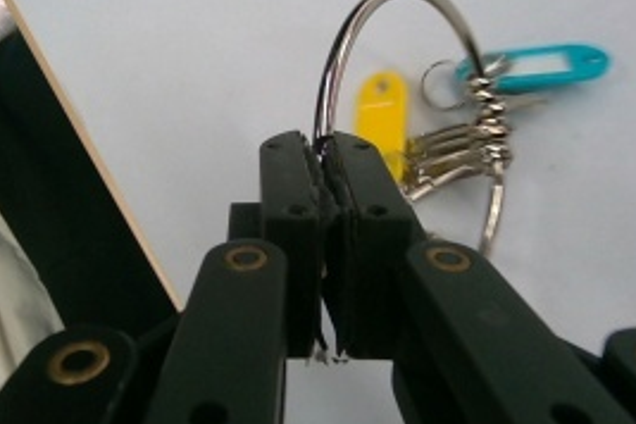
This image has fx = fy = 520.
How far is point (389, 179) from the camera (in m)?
0.09
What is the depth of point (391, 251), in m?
0.08
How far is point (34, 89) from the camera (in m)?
0.37
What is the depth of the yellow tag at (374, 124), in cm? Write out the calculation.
True size: about 1.9 cm
Opposite edges: (353, 122), (405, 127)
Size in the image = sqrt((405 - 353)^2 + (127 - 122)^2) = 52 px
Distance from the camera = focal length * true size / size in the image = 520 * 1.9 / 52 = 19.0 cm
